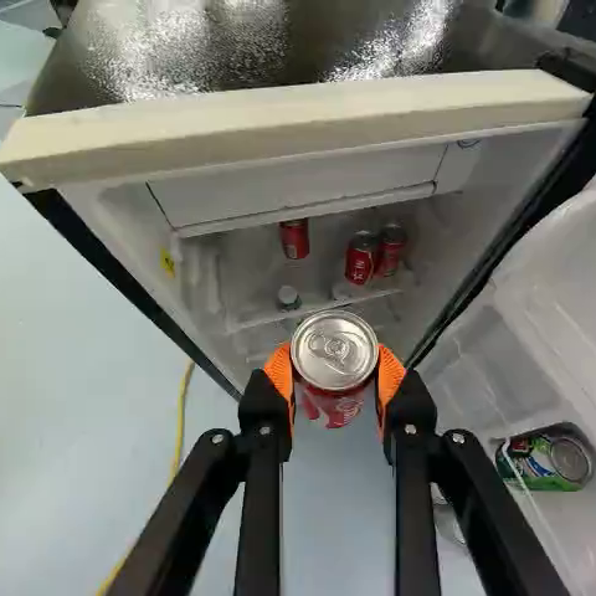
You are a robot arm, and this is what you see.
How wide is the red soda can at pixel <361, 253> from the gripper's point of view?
5.6 centimeters

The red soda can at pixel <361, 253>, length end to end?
10.3 centimeters

